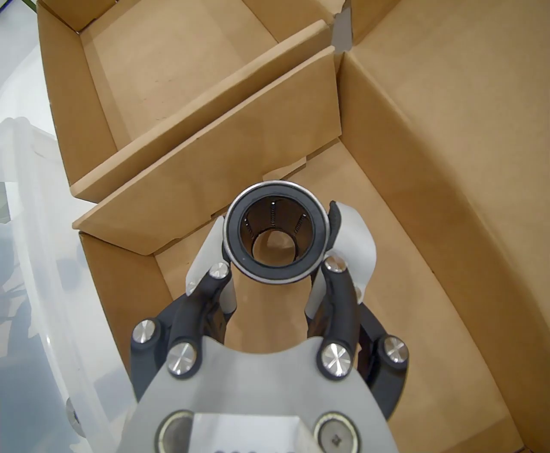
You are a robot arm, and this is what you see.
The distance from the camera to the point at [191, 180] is 14 centimeters.
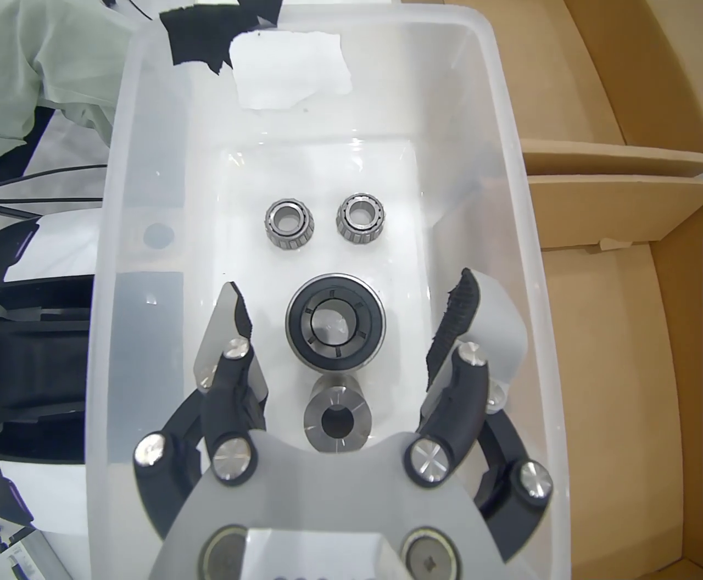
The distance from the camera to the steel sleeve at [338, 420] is 14 centimeters.
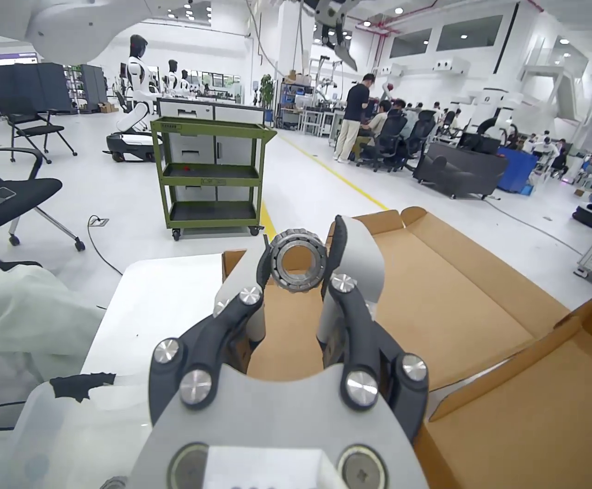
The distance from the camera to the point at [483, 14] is 383 centimeters.
